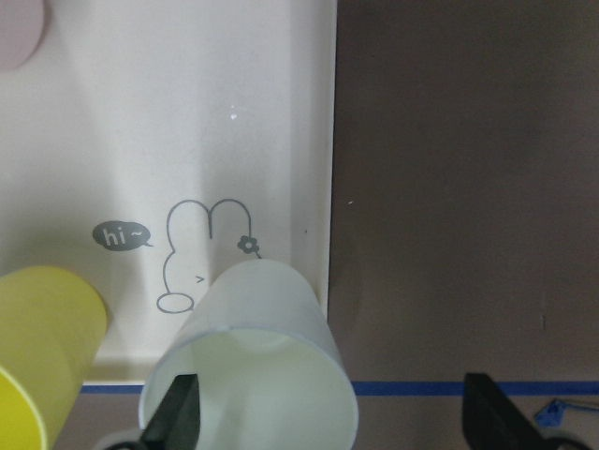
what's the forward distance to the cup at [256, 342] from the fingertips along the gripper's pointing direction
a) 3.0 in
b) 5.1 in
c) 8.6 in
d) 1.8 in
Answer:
a) 3.0 in
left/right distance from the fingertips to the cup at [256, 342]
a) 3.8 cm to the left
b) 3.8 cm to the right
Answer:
a) 3.8 cm to the left
